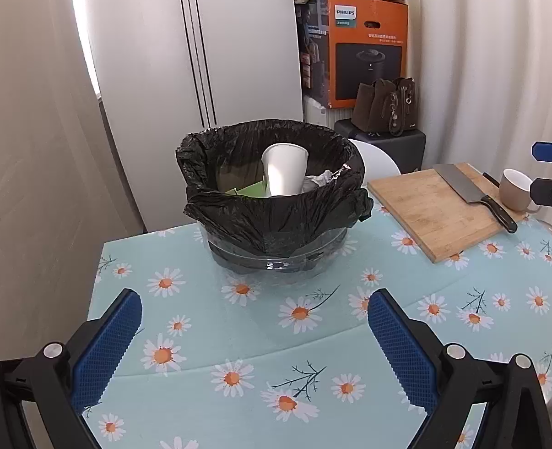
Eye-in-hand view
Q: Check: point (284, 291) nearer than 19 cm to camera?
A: nope
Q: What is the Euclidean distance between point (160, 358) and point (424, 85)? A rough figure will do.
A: That's roughly 137 cm.
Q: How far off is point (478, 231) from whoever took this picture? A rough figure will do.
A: The depth is 46 cm.
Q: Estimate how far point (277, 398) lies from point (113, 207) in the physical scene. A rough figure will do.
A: Roughly 112 cm.
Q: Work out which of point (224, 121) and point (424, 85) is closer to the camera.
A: Point (424, 85) is the nearer one.
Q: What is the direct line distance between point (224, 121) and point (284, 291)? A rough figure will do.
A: Straight line: 114 cm.
